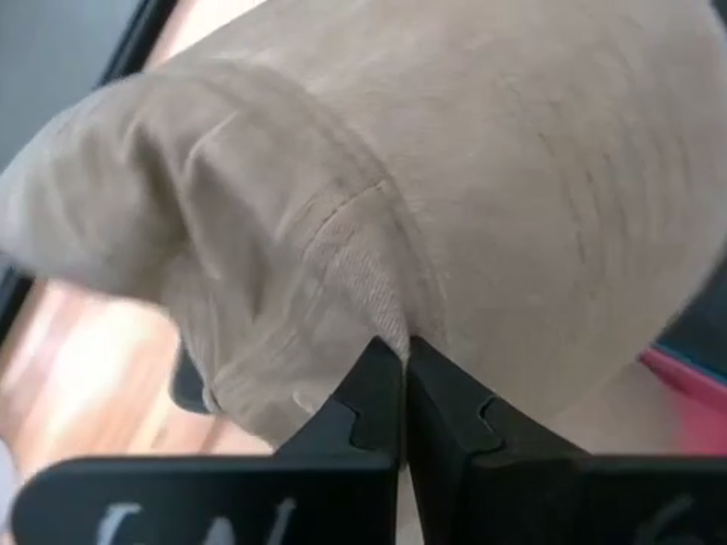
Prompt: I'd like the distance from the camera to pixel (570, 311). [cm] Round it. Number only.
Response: 13

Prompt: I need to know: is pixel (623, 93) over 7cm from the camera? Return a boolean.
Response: True

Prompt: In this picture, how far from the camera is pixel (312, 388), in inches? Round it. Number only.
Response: 5

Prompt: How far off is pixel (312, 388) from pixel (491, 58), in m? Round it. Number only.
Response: 0.09

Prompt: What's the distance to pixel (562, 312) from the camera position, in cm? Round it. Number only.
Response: 13

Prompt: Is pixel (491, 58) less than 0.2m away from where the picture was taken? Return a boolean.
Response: True

